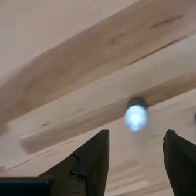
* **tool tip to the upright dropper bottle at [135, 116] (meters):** 0.042
